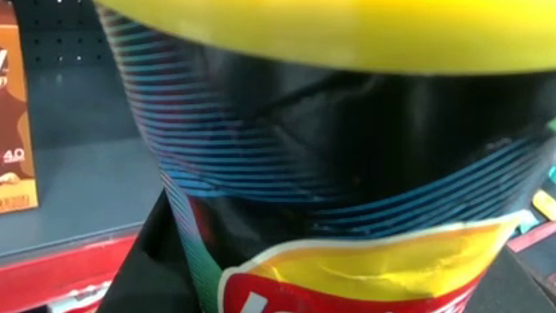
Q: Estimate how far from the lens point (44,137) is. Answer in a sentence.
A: It's about 17.4 inches away.
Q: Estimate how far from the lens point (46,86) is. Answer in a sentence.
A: It's about 19.7 inches away.
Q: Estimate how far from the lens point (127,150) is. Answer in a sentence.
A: It's about 18.0 inches away.
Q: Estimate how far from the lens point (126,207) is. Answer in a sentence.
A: It's about 15.8 inches away.
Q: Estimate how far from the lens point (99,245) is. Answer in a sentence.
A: It's about 14.5 inches away.
